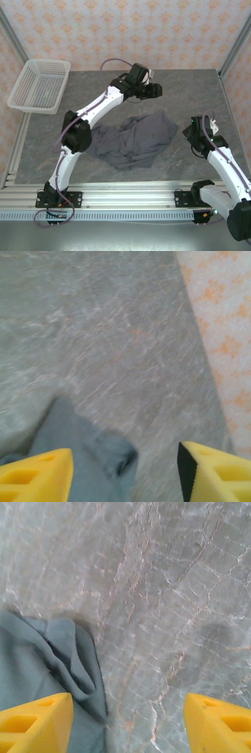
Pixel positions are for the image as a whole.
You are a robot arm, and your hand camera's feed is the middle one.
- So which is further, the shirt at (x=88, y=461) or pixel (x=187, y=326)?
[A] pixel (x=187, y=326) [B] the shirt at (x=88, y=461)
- A
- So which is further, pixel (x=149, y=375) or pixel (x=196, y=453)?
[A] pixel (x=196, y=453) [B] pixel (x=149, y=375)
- B
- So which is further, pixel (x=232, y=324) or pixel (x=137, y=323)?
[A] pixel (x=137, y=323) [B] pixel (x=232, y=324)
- B
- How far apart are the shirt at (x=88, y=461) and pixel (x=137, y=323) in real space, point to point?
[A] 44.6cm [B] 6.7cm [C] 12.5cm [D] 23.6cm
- D
